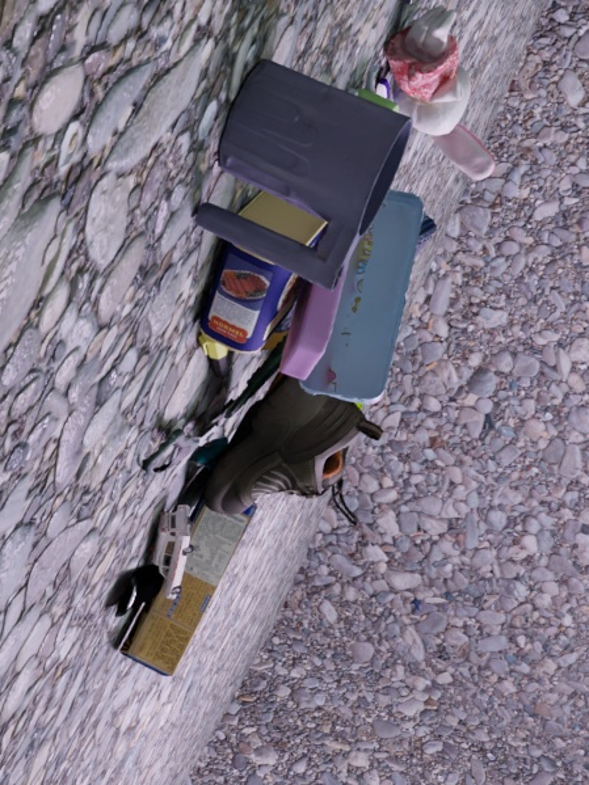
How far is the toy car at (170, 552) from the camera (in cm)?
118.2
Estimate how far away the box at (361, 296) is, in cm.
99.9
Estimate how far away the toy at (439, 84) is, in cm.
121.8
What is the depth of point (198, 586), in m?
1.255
